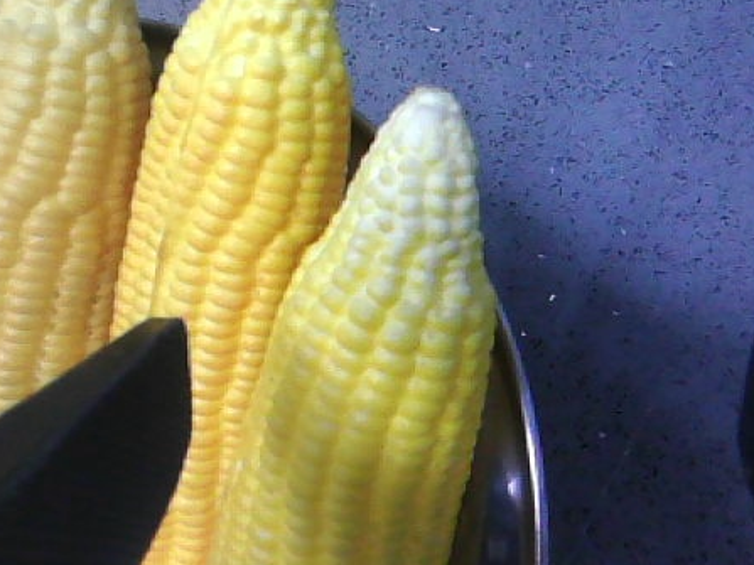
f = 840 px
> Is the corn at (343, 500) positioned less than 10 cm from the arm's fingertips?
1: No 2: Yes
2
